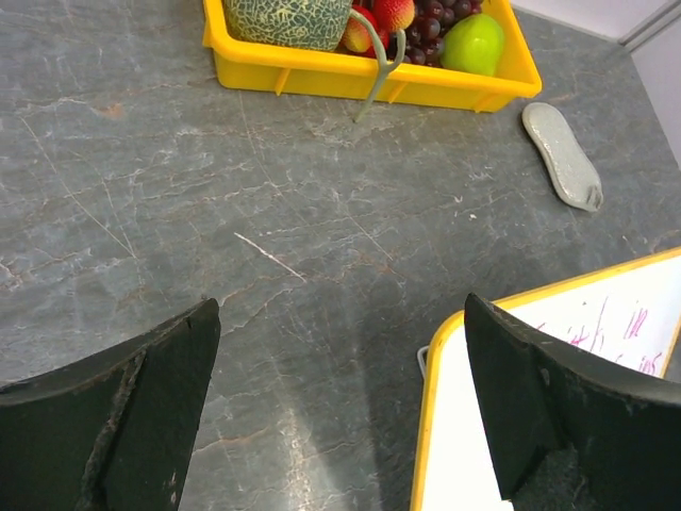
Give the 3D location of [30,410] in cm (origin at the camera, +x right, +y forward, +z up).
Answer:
(-4.9, 6.3, -2.4)

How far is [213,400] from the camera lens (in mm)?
287

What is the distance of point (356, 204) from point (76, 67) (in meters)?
0.250

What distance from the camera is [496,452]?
0.378ft

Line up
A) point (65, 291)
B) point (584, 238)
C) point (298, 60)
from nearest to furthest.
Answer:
point (65, 291)
point (298, 60)
point (584, 238)

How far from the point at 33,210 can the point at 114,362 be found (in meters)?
0.251

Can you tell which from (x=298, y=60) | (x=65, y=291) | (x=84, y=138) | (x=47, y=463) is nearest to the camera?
(x=47, y=463)

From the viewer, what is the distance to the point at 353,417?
325mm

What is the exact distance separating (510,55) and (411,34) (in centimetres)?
13.9

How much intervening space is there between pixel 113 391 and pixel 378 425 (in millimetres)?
278

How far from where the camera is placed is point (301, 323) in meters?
0.331

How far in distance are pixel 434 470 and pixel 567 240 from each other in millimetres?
373

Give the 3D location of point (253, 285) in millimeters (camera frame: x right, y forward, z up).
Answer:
(-73, 324, -23)

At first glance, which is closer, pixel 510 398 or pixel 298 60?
pixel 510 398

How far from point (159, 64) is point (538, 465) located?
38.9 centimetres

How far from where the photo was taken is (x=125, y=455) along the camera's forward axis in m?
0.088

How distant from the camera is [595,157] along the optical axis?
598 mm

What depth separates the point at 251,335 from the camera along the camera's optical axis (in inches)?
12.27

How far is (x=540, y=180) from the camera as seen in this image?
1.714 feet

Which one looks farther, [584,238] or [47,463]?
[584,238]

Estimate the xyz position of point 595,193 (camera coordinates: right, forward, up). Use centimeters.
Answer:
(31.8, 53.0, 8.1)

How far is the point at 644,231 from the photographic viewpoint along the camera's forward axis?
0.590 metres

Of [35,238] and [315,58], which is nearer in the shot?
[35,238]
